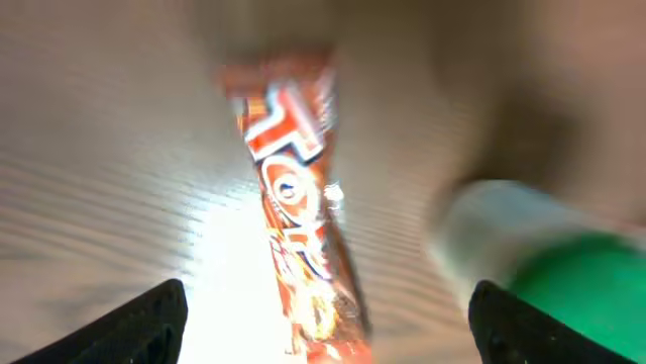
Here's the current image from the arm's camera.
[request] What up/down adjustment of the end effector, in its own frame, centers it on the red snack pack? [centimetres] Answer in JSON. Use signs: + is up.
[reply] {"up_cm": 4}
[request] How far to the side of the end effector does the red snack pack lie? [centimetres] Answer in JSON. Count right as positive.
[reply] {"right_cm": -2}
[request] What's the remaining forward stroke to the green lid? [centimetres] Answer in JSON.
[reply] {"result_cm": 2}
